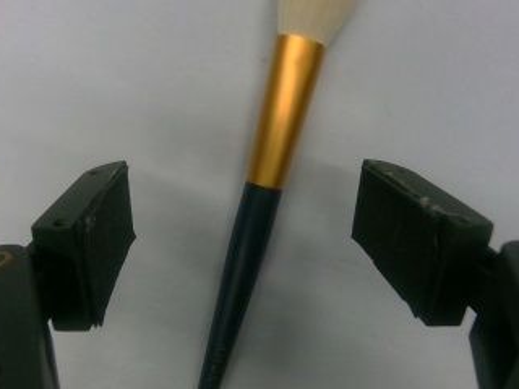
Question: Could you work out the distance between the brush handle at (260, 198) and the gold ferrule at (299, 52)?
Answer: Roughly 4.6 cm

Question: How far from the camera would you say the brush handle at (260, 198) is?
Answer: Roughly 11.3 cm

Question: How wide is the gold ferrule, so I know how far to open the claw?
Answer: Roughly 1.4 cm

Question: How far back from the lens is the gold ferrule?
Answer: Roughly 10.4 cm

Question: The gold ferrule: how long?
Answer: Roughly 4.6 cm

